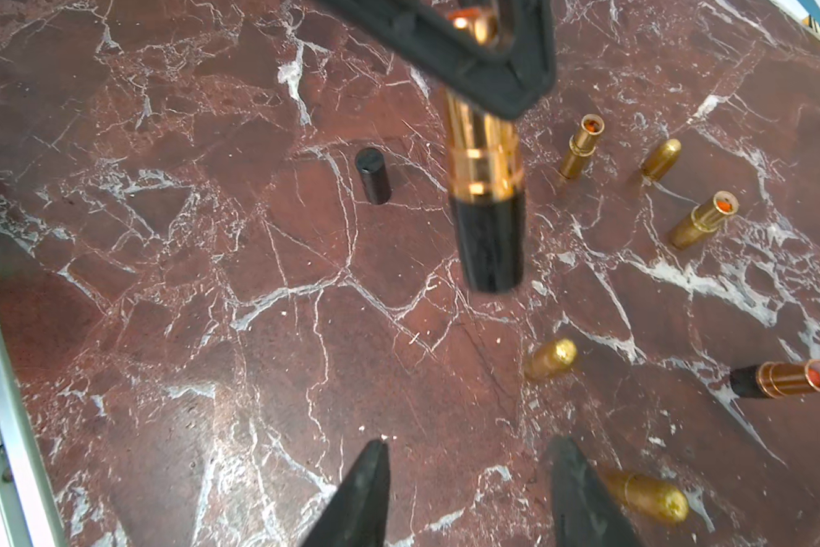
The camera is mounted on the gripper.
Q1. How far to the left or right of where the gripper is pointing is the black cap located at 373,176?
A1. 68 millimeters to the left.

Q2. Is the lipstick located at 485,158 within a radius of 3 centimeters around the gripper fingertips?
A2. No.

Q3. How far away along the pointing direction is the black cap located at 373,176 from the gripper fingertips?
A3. Roughly 213 millimeters.

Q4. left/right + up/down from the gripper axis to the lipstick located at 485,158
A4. 3 millimeters to the right, 57 millimeters up.

